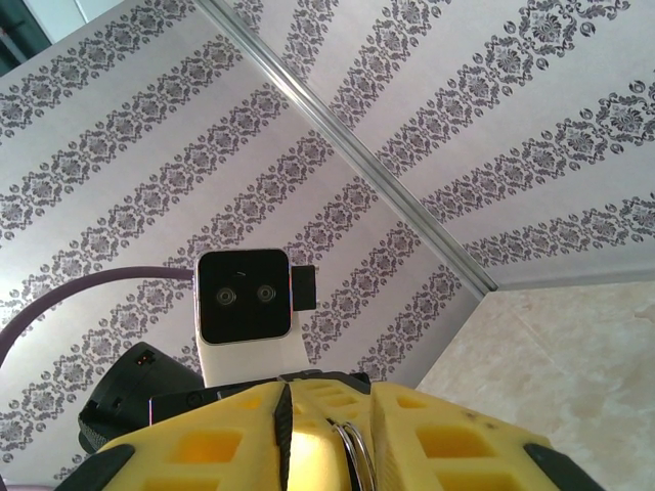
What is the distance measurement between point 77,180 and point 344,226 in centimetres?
50.6

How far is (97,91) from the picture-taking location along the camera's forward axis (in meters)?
0.75

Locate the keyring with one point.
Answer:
[355,452]

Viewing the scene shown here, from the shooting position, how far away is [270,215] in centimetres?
80.2

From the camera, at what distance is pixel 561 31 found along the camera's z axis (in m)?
0.42

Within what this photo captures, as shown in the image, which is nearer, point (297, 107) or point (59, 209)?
point (59, 209)

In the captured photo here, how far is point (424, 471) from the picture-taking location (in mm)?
58

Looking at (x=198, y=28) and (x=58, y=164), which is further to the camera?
(x=198, y=28)

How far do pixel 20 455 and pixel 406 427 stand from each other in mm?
825

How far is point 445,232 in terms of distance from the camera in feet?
2.83

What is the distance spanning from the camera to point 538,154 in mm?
557

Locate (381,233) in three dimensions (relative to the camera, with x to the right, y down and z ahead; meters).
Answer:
(0.114, -0.034, 0.858)

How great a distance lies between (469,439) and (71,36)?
37.33 inches

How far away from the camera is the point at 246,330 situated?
7.26 inches

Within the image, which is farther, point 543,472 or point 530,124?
point 530,124

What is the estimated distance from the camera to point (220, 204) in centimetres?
78.0

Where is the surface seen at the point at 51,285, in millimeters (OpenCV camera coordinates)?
(-475, 62, 685)

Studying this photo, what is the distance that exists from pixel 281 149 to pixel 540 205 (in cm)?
49.1
